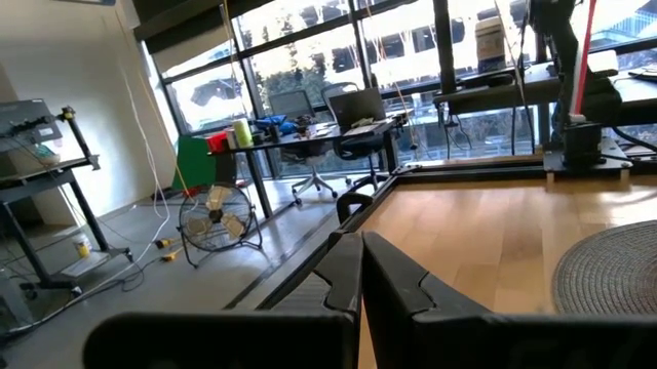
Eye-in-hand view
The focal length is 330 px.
### Note to self: check how much farther pixel (162, 246) is from the camera than pixel (583, 224). (in centimeters) Roughly is fine.
Approx. 290 centimeters.

### For this image, determine the depth of pixel (608, 258). (in centimeters) Roughly is fine.
Approx. 39 centimeters.

### Guess how far pixel (563, 54) is from the lens. (in centimeters) Roughly is fine.
Approx. 62 centimeters.

### What depth would a depth sensor at the camera report for pixel (84, 113) (centimeters)? Roughly is fine.
Approx. 429 centimeters.

### Distance of pixel (360, 200) from the lens (centimeters)? Roughly is fine.
Approx. 69 centimeters.

### Distance of pixel (136, 21) from the lens (centimeters)? Roughly is fine.
Approx. 461 centimeters.

### How distant is pixel (162, 246) from pixel (608, 258) (centimeters)? Roughly is fine.
Approx. 365 centimeters.

